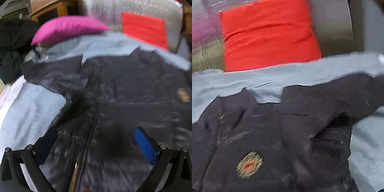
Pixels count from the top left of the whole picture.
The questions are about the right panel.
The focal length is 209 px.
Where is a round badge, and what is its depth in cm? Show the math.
Pixel: (249, 166)
Opposite edges: (238, 175), (260, 155)
Span in the image = √((260 − 238)² + (175 − 155)²) = 30 px
Physical span ≈ 5.2 cm
Depth = focal length × physical span ÷ span in the image = 209 × 5.2 ÷ 30 = 36.2 cm
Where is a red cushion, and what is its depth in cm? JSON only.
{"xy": [271, 30], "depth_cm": 78.0}
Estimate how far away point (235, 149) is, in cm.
39.2
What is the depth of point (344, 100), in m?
0.340
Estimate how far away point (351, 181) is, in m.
0.276
